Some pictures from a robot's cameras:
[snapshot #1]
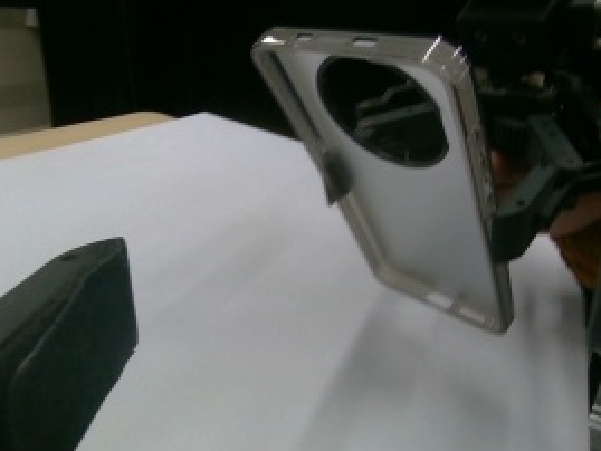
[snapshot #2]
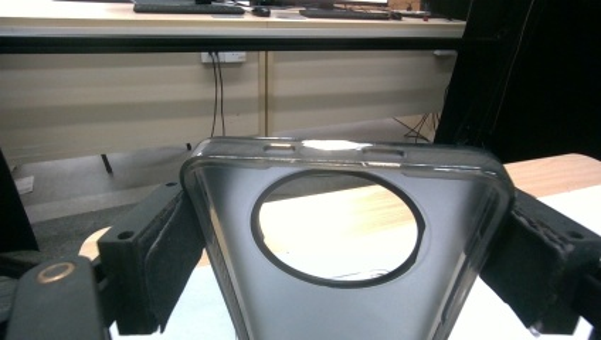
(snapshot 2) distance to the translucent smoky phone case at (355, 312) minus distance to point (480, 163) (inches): 1.1
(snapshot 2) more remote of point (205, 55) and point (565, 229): point (205, 55)
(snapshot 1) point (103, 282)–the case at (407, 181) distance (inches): 5.3
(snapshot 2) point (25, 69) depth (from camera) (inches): 39.5
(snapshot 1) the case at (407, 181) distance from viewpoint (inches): 7.5
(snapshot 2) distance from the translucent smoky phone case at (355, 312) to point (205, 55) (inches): 49.6
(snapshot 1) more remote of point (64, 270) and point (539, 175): point (539, 175)
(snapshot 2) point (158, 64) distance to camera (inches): 45.0
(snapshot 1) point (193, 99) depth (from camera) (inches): 62.8
